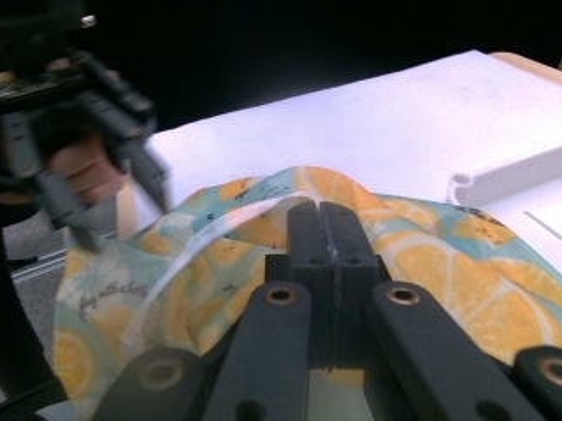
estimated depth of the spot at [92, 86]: 21.7 cm
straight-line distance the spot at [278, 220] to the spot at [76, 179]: 17.7 cm
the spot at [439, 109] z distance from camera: 43.8 cm
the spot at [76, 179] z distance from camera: 24.6 cm
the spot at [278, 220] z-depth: 12.9 cm
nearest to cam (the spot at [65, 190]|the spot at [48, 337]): the spot at [65, 190]
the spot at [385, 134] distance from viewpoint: 41.1 cm
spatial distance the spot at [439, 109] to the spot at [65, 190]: 39.9 cm
